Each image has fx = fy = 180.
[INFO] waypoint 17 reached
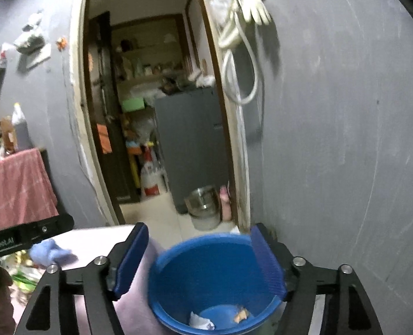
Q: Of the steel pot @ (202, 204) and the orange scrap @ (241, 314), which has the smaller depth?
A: the orange scrap
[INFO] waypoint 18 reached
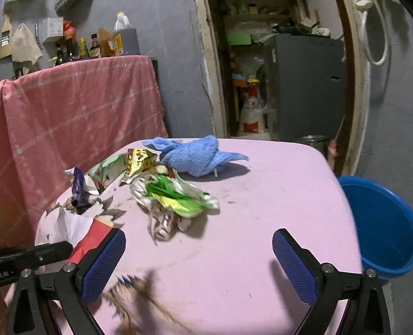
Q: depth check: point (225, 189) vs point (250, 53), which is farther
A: point (250, 53)
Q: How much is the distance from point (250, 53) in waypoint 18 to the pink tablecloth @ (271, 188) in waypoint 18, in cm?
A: 181.8 centimetres
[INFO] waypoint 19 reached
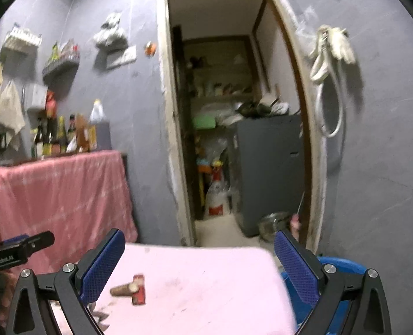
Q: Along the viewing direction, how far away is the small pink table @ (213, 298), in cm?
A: 23.2 centimetres
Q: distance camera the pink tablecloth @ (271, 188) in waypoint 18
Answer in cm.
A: 21.8 centimetres
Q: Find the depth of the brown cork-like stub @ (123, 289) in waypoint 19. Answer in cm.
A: 23.1 centimetres
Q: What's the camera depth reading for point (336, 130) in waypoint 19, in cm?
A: 65.5 centimetres
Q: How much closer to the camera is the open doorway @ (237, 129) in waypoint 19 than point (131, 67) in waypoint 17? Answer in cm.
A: 56.3 centimetres
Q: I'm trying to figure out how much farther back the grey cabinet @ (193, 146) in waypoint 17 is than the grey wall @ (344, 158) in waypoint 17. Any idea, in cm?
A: 79.2 centimetres
